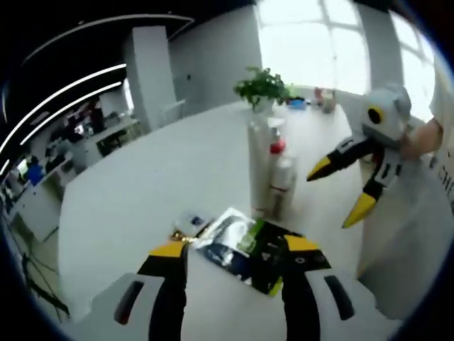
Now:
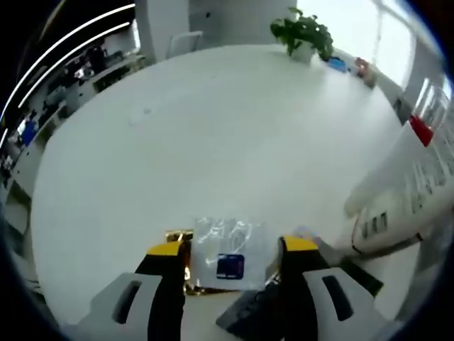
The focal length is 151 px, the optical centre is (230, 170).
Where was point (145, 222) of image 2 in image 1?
[163, 215]
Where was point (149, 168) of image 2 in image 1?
[164, 195]
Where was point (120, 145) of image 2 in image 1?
[145, 187]
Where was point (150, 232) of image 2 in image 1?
[166, 218]
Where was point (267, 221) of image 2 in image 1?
[216, 206]
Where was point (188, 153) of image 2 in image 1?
[182, 187]
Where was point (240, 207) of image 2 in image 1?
[205, 203]
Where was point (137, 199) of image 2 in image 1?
[159, 207]
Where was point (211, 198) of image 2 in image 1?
[193, 202]
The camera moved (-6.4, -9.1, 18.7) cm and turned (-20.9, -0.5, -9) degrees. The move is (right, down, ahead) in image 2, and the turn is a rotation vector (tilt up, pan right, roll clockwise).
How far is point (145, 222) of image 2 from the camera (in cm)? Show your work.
Match in image 1: (163, 215)
Lens distortion: too large to triangulate
Estimated depth ≈ 13.2 cm
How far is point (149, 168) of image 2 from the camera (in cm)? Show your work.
Match in image 1: (164, 195)
Lens distortion: too large to triangulate
Estimated depth ≈ 17.3 cm
